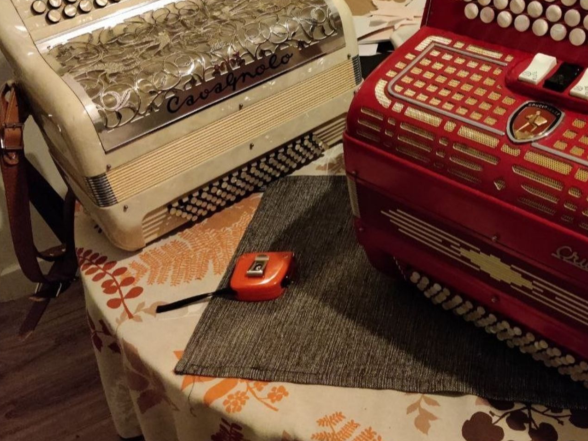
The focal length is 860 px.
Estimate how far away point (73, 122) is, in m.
0.88
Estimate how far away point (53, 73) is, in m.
0.91
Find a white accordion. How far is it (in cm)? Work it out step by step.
Position in the image: (180, 71)
Edge pixels: (27, 96), (354, 43)
Size in pixels = √((354 − 27)² + (96 − 43)²) = 331 px
Actual size ≈ 37.8 cm
Depth = focal length × actual size ÷ size in pixels = 860 × 37.8 ÷ 331 = 98.2 cm
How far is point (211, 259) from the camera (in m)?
0.96
